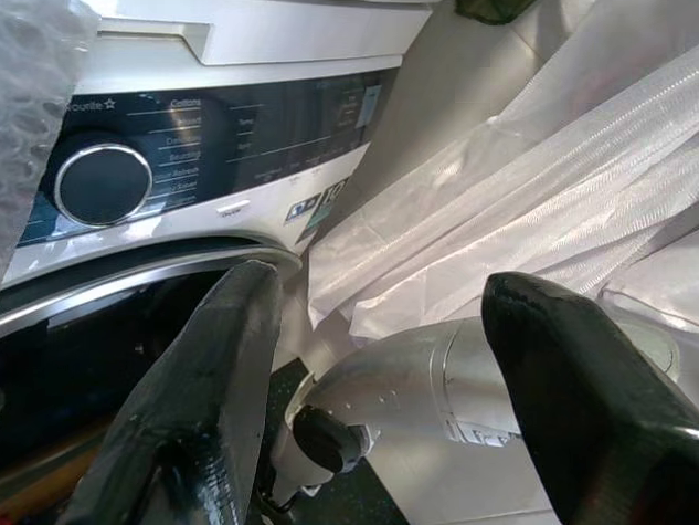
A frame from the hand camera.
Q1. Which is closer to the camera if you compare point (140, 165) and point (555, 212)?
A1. point (140, 165)

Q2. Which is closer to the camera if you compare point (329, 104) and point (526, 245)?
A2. point (329, 104)

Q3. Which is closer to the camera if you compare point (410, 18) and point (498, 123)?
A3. point (410, 18)

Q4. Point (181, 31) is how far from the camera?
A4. ~8.1 inches

